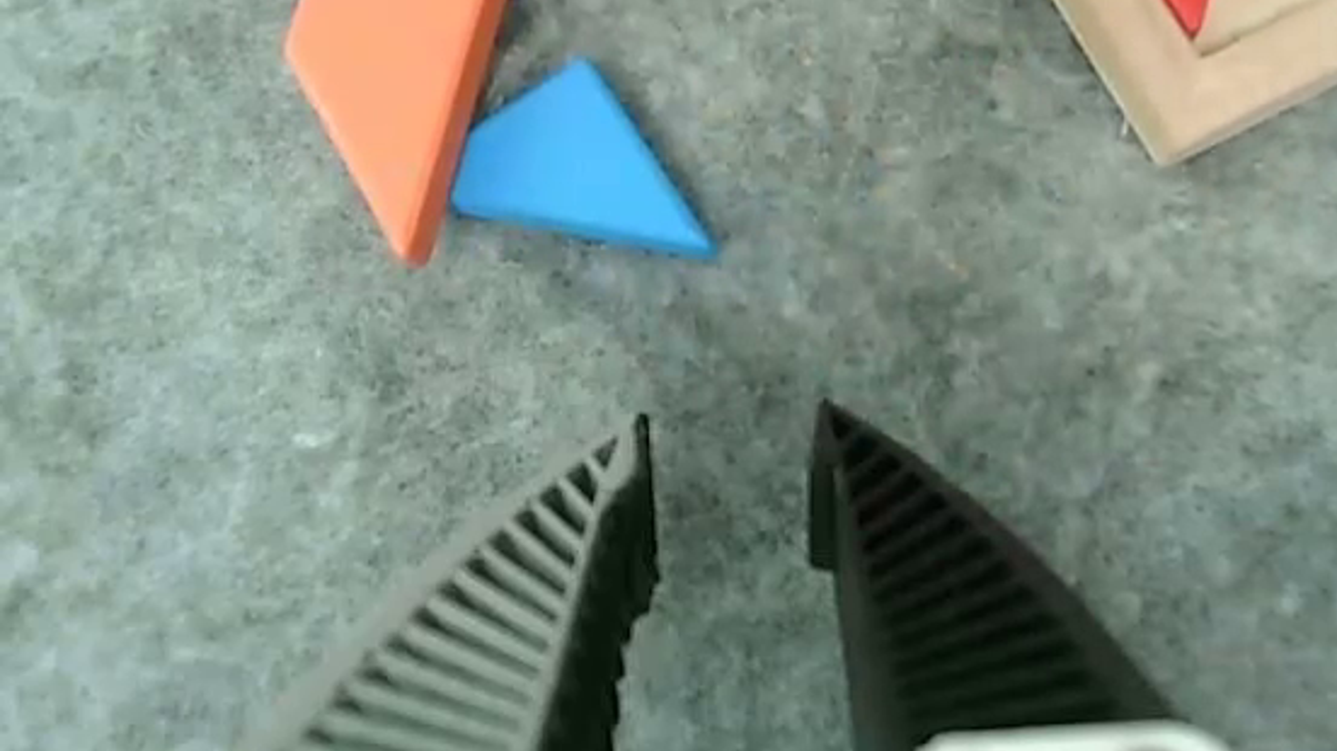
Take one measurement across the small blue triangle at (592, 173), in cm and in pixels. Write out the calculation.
True size ≈ 2.1 cm
Endpoints: (581, 235), (609, 87)
Size in pixels = √((609 - 581)² + (235 - 87)²) = 151 px
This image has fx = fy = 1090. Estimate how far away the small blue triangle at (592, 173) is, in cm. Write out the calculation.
Distance = focal length · true size / size in pixels = 1090 · 2.1 / 151 = 15.2 cm
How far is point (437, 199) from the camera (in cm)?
14.5
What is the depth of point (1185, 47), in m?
0.152
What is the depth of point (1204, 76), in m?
0.151
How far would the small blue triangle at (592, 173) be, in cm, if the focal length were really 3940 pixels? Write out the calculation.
Distance = focal length · true size / size in pixels = 3940 · 2.1 / 151 = 54.8 cm
